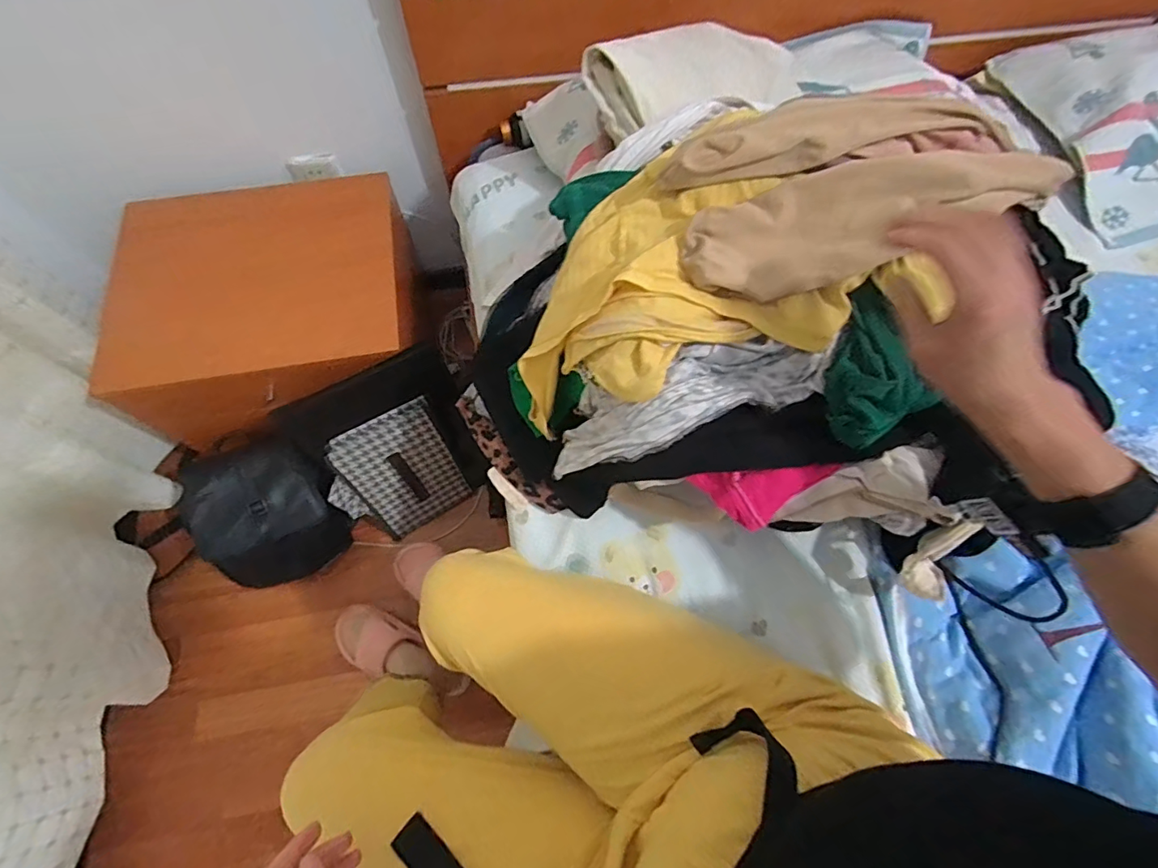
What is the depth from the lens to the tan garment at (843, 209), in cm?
48.1
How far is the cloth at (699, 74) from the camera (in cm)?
66.8
